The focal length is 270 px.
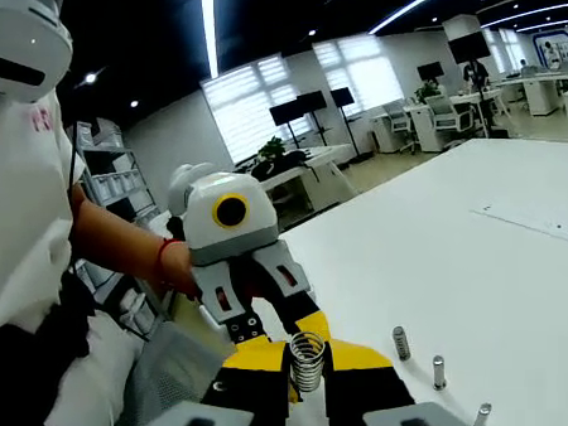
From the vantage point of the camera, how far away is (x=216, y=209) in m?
0.20

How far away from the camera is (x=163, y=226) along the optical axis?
2.12 meters

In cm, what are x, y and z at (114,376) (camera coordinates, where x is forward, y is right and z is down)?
(19.7, -18.3, 16.8)

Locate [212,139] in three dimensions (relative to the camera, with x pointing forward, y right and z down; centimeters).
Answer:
(447.1, -127.5, -130.0)

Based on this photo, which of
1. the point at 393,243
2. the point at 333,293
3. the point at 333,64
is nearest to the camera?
the point at 333,293

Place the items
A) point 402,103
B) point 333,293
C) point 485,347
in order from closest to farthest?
point 485,347 < point 333,293 < point 402,103

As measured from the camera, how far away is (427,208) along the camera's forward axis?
638 millimetres

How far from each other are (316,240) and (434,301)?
0.44 m

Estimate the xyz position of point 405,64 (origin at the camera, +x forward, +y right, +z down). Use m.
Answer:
(4.727, 2.588, -3.290)

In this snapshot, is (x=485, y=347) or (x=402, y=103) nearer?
(x=485, y=347)

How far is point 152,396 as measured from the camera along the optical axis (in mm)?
244

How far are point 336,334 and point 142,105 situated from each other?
5089 mm

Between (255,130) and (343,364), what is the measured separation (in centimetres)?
476.7

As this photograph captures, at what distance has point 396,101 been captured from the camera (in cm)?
421.8

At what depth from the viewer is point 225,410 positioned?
5.4 centimetres

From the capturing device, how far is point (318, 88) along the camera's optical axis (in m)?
4.60

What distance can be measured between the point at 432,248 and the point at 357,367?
19.04 inches

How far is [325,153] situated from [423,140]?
6.941 ft

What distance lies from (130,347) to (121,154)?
11.215ft

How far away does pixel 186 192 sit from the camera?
0.21 meters

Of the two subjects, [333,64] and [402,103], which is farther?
[333,64]

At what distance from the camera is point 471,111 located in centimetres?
284.6
